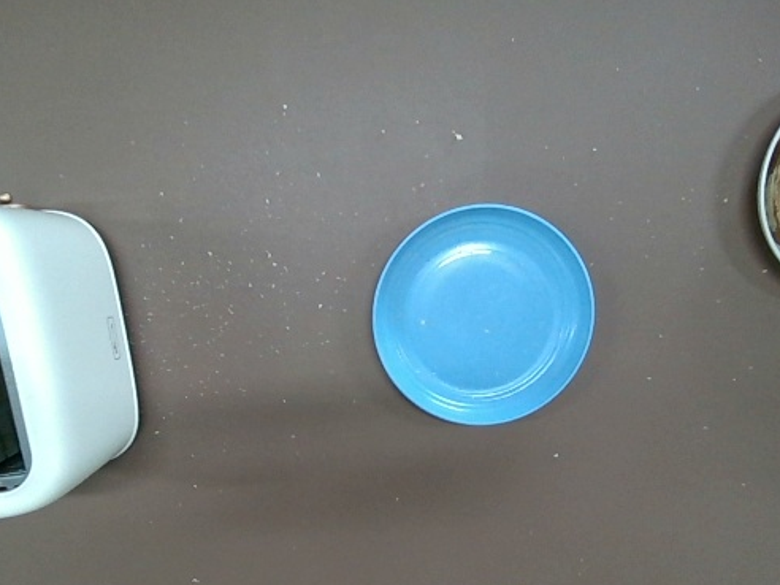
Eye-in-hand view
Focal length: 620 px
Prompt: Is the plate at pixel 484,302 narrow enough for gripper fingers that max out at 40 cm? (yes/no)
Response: yes

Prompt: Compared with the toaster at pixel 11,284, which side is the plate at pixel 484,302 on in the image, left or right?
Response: right

